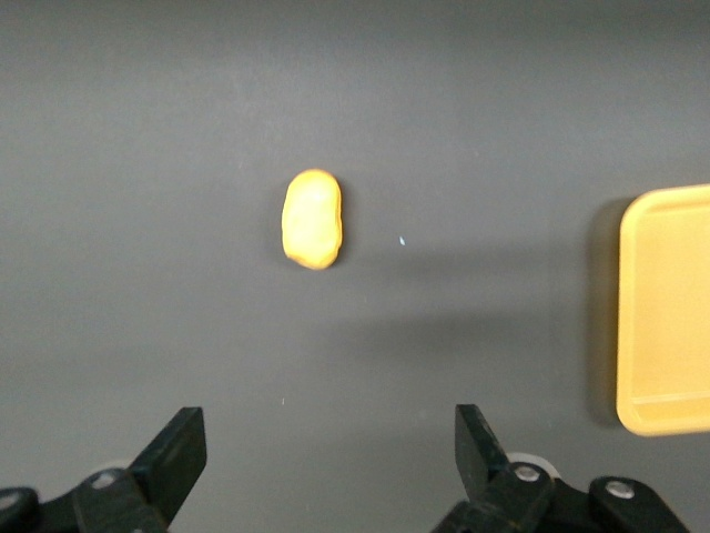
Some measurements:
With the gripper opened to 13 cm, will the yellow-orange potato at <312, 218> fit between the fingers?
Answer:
Yes
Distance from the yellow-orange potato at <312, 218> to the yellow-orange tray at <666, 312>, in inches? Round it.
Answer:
15 in
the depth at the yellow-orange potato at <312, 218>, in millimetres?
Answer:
401 mm
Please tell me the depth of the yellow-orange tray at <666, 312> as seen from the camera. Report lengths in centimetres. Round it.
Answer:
46 cm
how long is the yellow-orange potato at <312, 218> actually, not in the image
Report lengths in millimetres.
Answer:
95 mm
